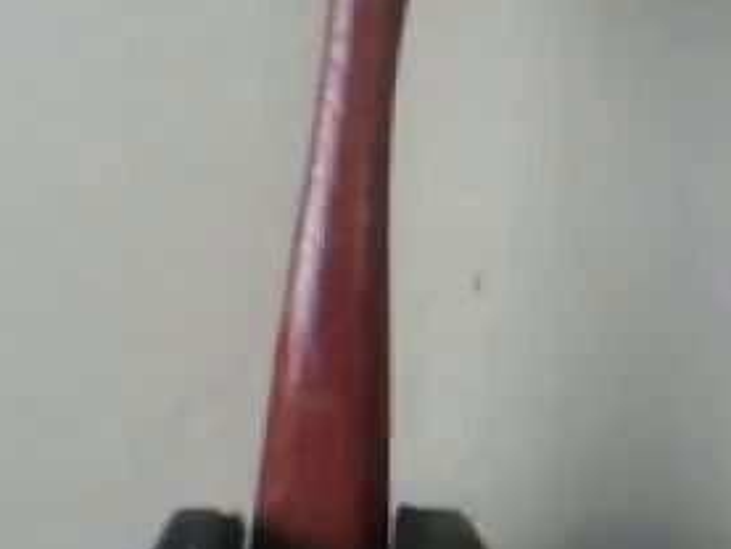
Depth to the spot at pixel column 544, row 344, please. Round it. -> 15 cm
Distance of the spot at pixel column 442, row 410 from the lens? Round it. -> 15 cm
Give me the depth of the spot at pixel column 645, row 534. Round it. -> 15 cm
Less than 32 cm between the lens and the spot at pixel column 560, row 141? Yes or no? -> yes
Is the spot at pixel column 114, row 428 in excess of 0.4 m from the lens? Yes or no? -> no
